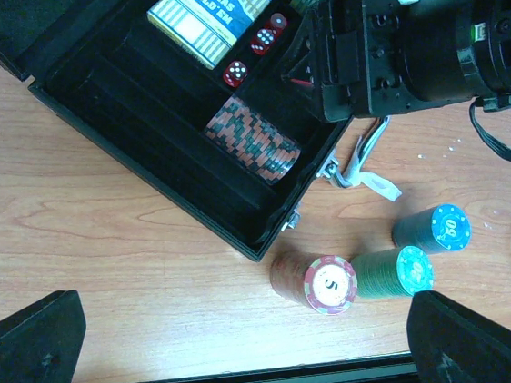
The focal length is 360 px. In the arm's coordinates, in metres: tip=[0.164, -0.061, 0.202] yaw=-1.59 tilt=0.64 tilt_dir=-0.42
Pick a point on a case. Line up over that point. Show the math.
Case: at (67, 25)
Where the gripper would land: (177, 263)
Offset right in the picture ≈ -0.084 m
Offset up in the picture ≈ 0.165 m
Picture right, in the arm's axes = (cos(yaw), sin(yaw)) = (cos(-1.59), sin(-1.59)) = (-0.019, -1.000)
Picture up, in the arm's axes = (-sin(yaw), cos(yaw)) = (1.000, -0.019)
Move = offset right × picture right + offset up × picture up = -0.084 × (-0.019, -1.000) + 0.165 × (1.000, -0.019) = (0.167, 0.081) m
Goal = tip + move = (0.164, -0.061) + (0.167, 0.081) = (0.331, 0.020) m
Distance to move = √(0.167² + 0.081²) = 0.186 m
Lined up already (within 0.02 m)? 0.186 ≥ 0.02, so no
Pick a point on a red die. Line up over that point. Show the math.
Red die: at (235, 73)
Where the gripper would land: (177, 263)
Offset right in the picture ≈ 0.040 m
Offset up in the picture ≈ 0.155 m
Picture right, in the arm's axes = (cos(yaw), sin(yaw)) = (cos(-1.59), sin(-1.59)) = (-0.019, -1.000)
Picture up, in the arm's axes = (-sin(yaw), cos(yaw)) = (1.000, -0.019)
Move = offset right × picture right + offset up × picture up = 0.040 × (-0.019, -1.000) + 0.155 × (1.000, -0.019) = (0.154, -0.043) m
Goal = tip + move = (0.164, -0.061) + (0.154, -0.043) = (0.318, -0.104) m
Distance to move = √(0.154² + (-0.043)²) = 0.160 m
Lined up already (within 0.02 m)? 0.160 ≥ 0.02, so no
